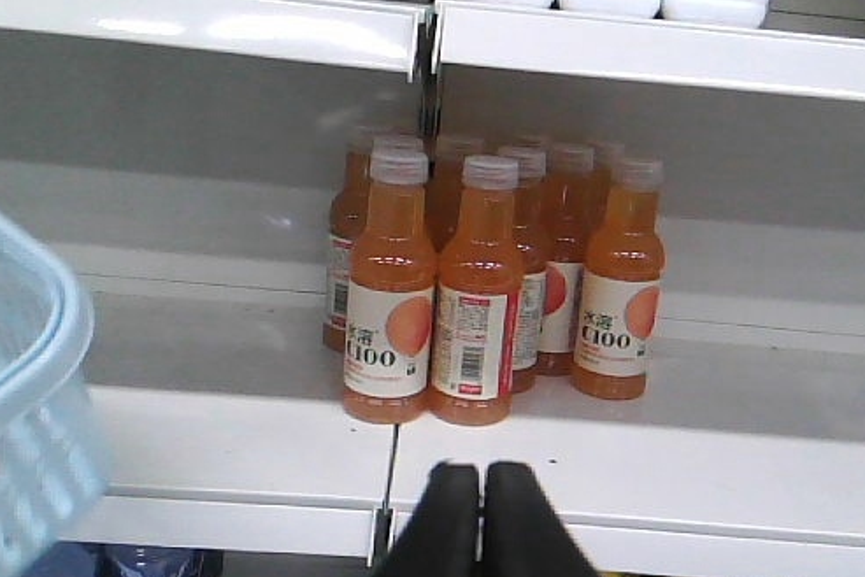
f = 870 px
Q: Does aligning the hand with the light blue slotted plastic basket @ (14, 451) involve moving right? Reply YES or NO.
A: NO
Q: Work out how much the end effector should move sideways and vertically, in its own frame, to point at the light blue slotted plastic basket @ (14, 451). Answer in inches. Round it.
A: 7 inches to the left; 4 inches down
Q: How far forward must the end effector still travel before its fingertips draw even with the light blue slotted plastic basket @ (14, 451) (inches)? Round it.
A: about 7 inches
